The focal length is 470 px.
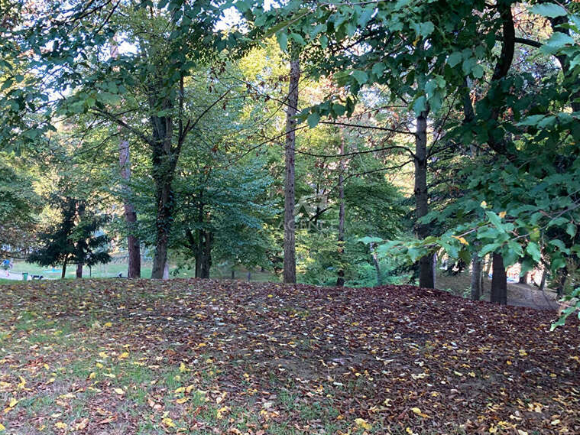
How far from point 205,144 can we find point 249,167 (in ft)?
5.04

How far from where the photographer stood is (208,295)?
724cm

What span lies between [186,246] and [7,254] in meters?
9.84

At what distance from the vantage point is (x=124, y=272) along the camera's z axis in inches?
1460

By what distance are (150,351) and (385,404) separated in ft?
7.49

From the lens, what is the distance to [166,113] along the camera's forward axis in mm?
9738

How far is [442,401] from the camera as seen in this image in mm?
3727

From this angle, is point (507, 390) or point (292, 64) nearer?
point (507, 390)

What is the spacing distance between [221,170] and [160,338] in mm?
7426

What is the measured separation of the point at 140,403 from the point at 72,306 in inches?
131

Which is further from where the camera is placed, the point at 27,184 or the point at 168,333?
the point at 27,184

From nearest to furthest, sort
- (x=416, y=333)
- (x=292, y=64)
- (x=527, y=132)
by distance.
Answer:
(x=527, y=132) < (x=416, y=333) < (x=292, y=64)

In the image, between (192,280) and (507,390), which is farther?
(192,280)

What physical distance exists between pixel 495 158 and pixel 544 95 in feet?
1.92

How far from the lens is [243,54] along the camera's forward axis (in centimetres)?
756

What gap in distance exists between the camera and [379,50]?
295 cm

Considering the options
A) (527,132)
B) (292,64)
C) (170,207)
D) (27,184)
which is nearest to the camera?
(527,132)

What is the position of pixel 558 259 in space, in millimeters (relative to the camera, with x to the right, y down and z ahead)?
(1202, 188, 2065)

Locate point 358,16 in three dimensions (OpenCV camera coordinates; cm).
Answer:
(35, -103, 242)

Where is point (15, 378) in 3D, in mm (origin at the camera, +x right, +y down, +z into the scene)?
(-2206, 1294, 3884)

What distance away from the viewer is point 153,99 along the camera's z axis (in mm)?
10258

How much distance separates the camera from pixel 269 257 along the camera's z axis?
50.5ft

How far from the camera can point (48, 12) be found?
7.47 metres
